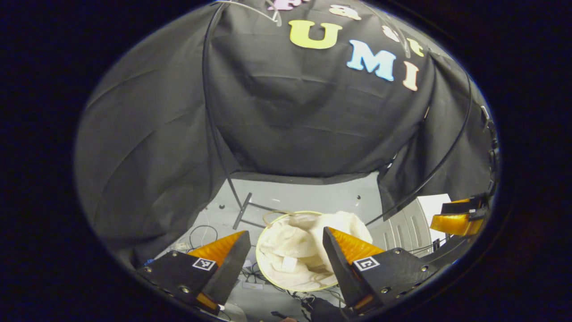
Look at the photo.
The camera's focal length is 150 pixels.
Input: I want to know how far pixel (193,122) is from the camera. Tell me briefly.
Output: 64.3 centimetres.
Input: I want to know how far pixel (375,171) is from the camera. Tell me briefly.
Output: Close to 128.0 centimetres.
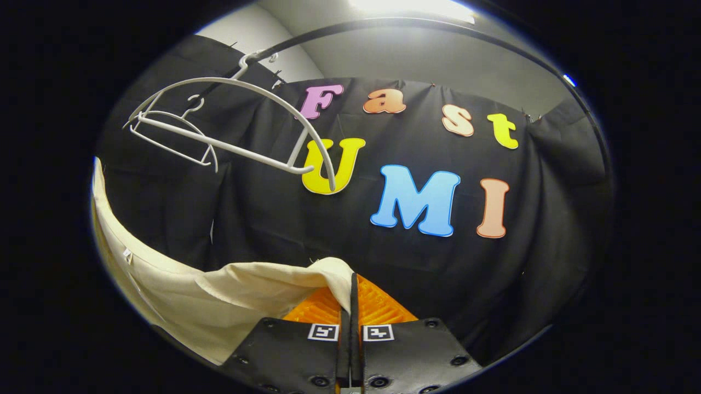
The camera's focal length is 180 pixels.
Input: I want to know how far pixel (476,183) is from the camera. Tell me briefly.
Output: 62.6 centimetres.
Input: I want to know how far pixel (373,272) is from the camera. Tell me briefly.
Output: Close to 65.6 centimetres.
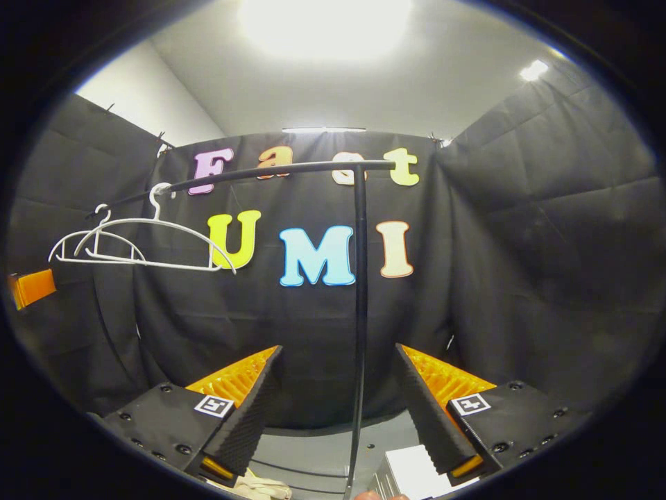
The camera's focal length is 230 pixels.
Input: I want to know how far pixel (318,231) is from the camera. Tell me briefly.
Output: 103.0 centimetres.
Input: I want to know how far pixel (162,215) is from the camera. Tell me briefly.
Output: Close to 96.1 centimetres.
